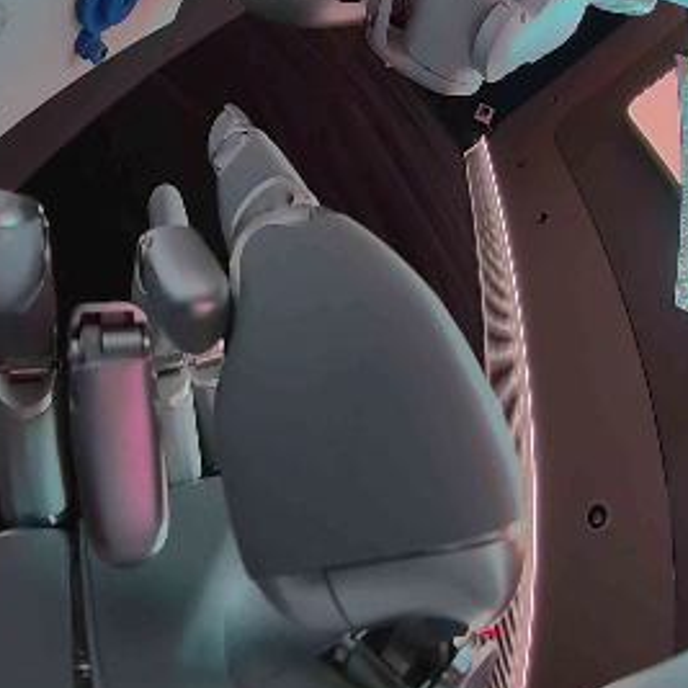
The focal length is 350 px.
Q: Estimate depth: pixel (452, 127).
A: approx. 256.5 centimeters
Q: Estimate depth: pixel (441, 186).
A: approx. 187.4 centimeters
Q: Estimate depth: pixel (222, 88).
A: approx. 73.6 centimeters
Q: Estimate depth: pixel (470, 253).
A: approx. 190.1 centimeters
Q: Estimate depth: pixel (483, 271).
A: approx. 187.8 centimeters
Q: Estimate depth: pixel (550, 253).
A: approx. 161.3 centimeters
